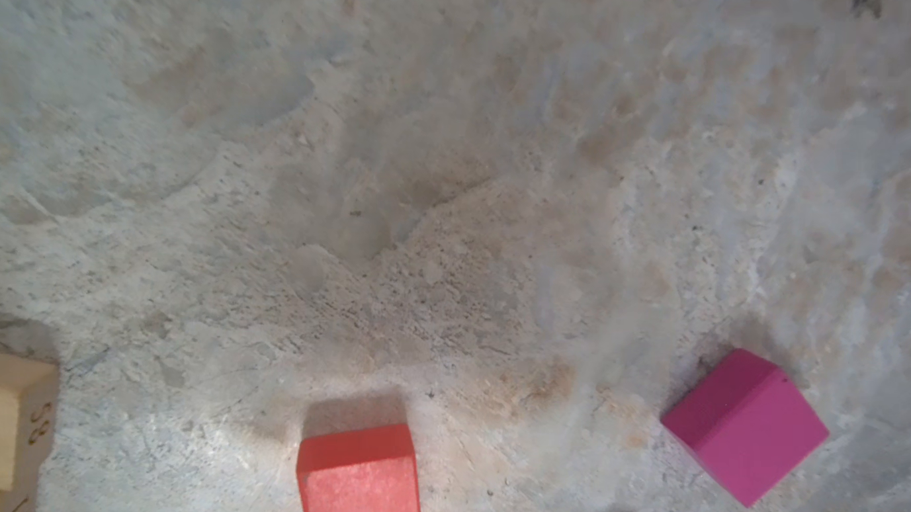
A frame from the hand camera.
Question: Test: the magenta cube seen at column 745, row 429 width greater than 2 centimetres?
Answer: yes

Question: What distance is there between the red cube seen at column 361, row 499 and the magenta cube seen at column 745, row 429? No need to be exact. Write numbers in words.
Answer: ten centimetres

